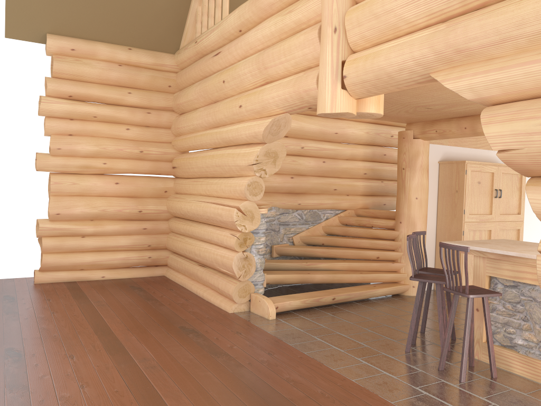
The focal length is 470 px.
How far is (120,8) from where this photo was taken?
8315 millimetres

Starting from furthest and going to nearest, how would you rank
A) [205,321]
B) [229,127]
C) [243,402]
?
[229,127], [205,321], [243,402]

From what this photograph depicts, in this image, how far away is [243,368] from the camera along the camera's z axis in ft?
15.4

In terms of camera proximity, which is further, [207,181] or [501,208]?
[501,208]

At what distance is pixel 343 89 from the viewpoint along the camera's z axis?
15.9 feet

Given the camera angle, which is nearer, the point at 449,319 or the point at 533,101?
the point at 533,101

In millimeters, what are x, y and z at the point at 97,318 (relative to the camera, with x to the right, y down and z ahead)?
(-2318, 1546, 6276)

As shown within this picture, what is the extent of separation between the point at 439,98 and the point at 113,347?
4958mm

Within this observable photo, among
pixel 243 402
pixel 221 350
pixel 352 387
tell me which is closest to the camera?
pixel 243 402

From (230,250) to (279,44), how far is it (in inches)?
118

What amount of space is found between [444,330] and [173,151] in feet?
20.1

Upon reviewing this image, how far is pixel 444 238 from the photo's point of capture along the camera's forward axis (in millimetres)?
8613

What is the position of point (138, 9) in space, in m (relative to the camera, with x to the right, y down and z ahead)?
(-2.38, -3.49, 8.44)

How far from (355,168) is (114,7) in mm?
5321

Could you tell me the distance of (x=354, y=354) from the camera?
17.0 ft

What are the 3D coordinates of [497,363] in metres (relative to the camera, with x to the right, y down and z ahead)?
(2.41, 1.70, 4.97)

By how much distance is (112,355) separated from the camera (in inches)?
195

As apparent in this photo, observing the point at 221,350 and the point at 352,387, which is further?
the point at 221,350

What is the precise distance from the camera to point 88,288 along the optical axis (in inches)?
315

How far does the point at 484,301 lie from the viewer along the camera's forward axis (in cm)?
465

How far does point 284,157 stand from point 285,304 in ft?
6.88

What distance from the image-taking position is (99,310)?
6695mm

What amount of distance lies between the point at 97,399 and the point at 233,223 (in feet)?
10.6
